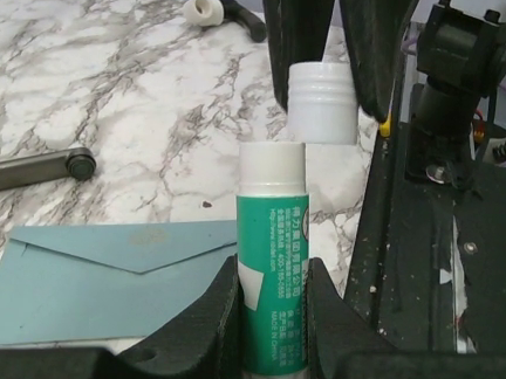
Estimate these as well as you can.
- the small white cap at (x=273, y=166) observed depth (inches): 4.5
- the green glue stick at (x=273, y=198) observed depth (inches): 4.5
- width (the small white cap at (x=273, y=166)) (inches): 0.7
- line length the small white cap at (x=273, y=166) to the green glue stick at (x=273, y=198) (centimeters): 0.8
